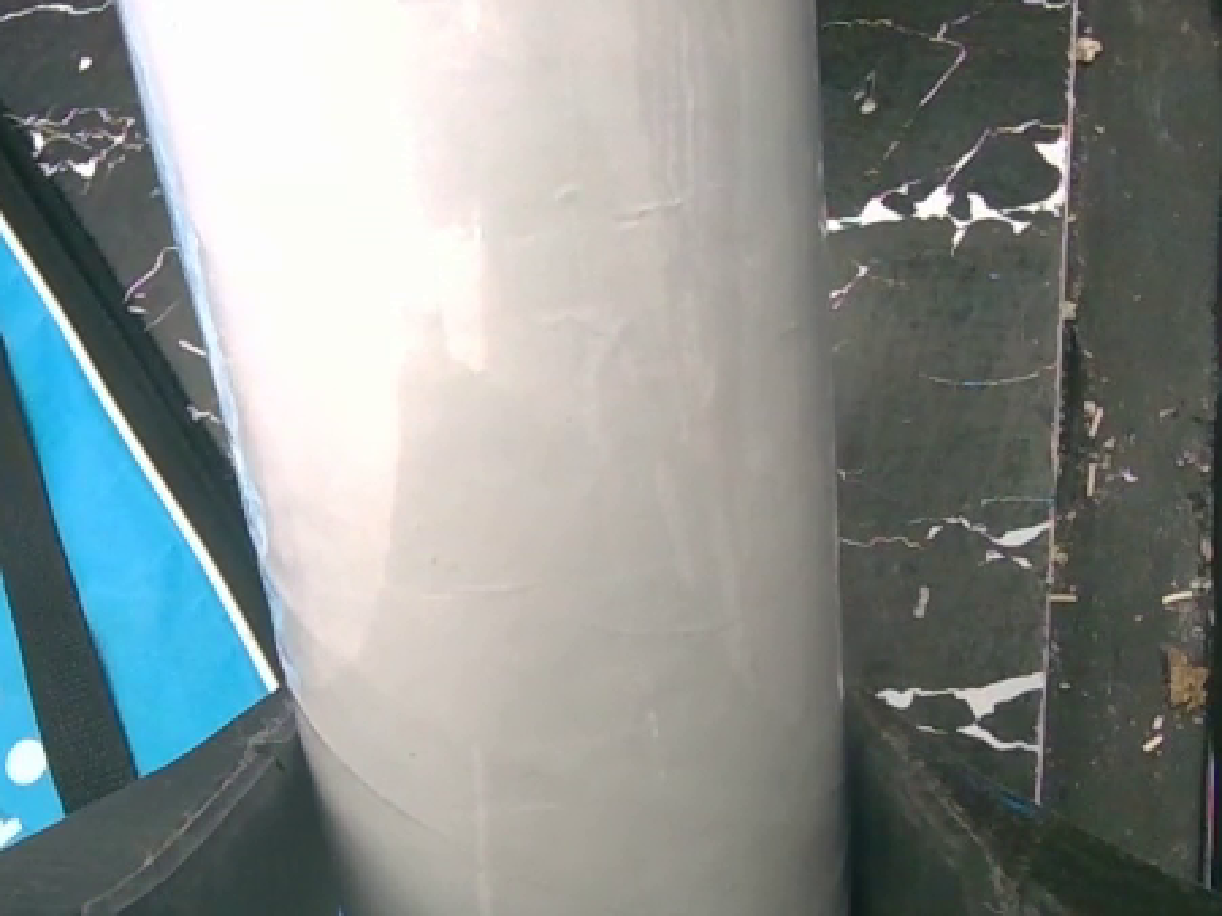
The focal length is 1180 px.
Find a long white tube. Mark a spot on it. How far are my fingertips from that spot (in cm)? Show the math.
Where the fingertips would meet: at (589, 704), depth ≈ 14.9 cm
Long white tube: at (480, 90), depth ≈ 8.3 cm
Forward = object depth - fingertip depth = 8.3 - 14.9 = -6.6 cm
Right of the fingertips ≈ -0.7 cm
Down from the fingertips ≈ -5.1 cm
Straight-line distance = √(forward² + right² + down²) = √((-6.6)² + (-0.7)² + (-5.1)²) = 8.4 cm
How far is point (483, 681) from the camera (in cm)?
9.6
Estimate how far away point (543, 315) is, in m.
0.088
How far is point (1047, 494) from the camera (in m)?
0.260
